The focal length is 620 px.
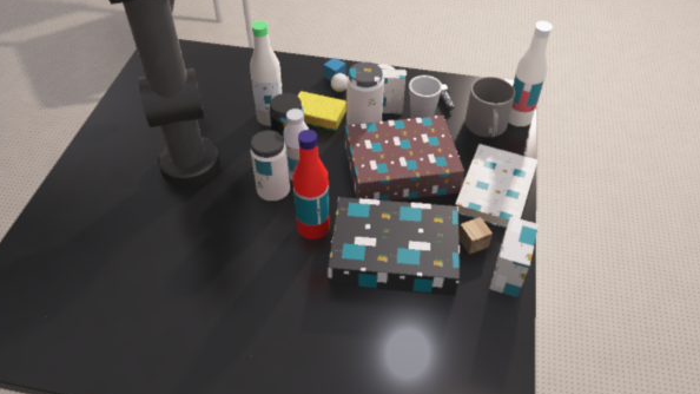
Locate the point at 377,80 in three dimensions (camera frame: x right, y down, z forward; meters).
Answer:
(0.054, -0.225, 1.212)

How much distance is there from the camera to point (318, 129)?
1342 millimetres

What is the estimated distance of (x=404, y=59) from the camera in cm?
281.9

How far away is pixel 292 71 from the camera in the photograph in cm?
147.2

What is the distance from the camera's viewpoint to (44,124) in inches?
99.52

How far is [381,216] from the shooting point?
1.115 meters

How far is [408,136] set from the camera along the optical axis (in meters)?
1.239

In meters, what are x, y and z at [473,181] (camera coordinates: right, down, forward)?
(0.239, -0.031, 1.211)

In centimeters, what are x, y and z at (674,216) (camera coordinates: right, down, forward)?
(115.5, 6.9, 222.4)

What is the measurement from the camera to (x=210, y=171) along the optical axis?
1.227 m

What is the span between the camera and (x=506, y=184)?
1.206 meters

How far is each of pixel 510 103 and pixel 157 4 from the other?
0.707 meters

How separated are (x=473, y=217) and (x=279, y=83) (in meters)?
0.478

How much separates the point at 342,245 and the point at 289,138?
0.234 meters

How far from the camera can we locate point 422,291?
1.069 metres
